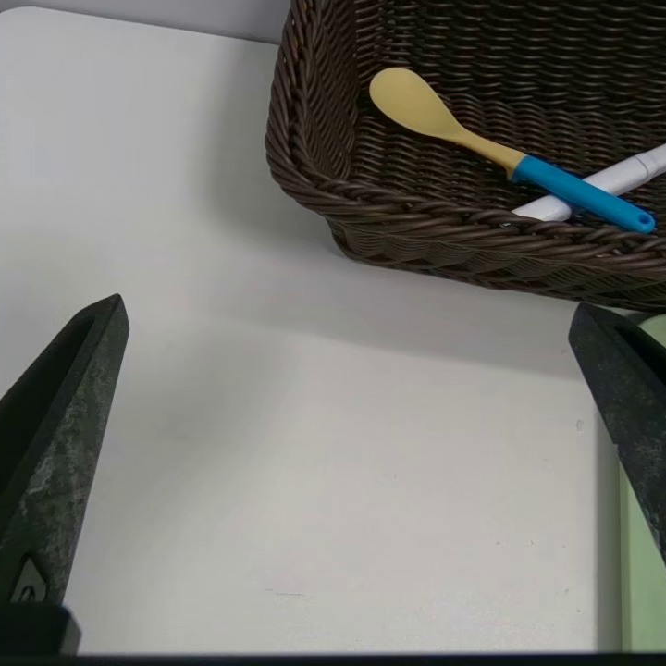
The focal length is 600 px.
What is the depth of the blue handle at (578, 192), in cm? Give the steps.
Actual size: about 7.7 cm
Edge pixels: (517, 166), (655, 226)
Size in the image = sqrt((655 - 517)^2 + (226 - 166)^2) = 150 px
Depth = focal length * actual size / size in the image = 600 * 7.7 / 150 = 30.8 cm
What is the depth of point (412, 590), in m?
0.27
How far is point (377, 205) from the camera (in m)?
0.23
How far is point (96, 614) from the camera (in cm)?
26.3
